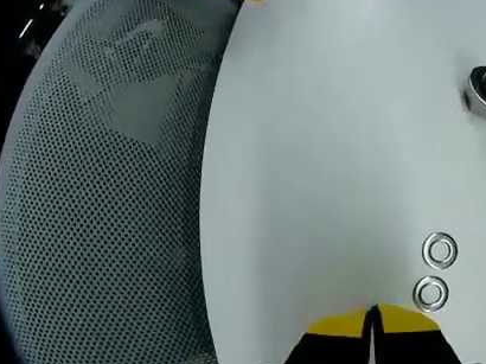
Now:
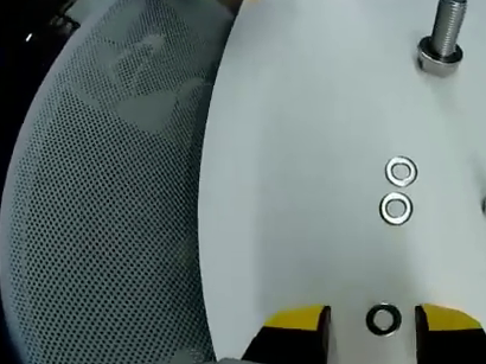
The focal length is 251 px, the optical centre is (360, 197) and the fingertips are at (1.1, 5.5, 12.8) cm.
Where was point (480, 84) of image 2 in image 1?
out of view
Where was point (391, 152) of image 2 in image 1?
[430, 225]
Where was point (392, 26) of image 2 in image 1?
[431, 41]
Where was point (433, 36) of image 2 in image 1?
out of view
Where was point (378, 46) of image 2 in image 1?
[415, 69]
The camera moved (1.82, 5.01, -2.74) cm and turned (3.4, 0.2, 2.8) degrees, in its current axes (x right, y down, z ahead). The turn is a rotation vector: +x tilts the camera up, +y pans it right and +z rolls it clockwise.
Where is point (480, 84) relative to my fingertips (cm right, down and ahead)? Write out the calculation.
In image 1: out of view, so can't triangulate
Depth by eye ≈ 17.3 cm
Right of the camera ≈ 9.8 cm
Down from the camera ≈ -9.3 cm
Offset = (right, down, depth) − fingertips = (9.8, -9.3, 17.3) − (1.1, 5.5, 12.8) = (8.7, -14.8, 4.5) cm
Would the fingertips close on that exact spot? no
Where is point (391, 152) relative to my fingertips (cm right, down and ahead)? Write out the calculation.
In image 1: (430, 225)
Lens distortion: small
With the camera's turn undone = (430, 225) rotated by (-3.4, -0.2, -2.8) degrees = (431, 237)
Disparity in y = 237 − 152 = 85 px
Pixels from centre = 237 − 197 = 40 px
Depth = (focal length × move down − pixels from centre × move ahead) / disparity = (251 × 5.01 − 40 × (-2.74)) / 85 = (1257.51 − (-109.6)) / 85 = 1367.11 / 85 = 16.1 cm
Right of the camera = (x − centre x) × depth / focal length = (391 − 360) × 16.1 / 251 = 2.0 cm
Down from the camera = (y − centre y) × depth / focal length = (152 − 197) × 16.1 / 251 = -2.9 cm
Offset = (right, down, depth) − fingertips = (2.0, -2.9, 16.1) − (1.1, 5.5, 12.8) = (0.9, -8.4, 3.3) cm
Would the fingertips close on that exact spot? no
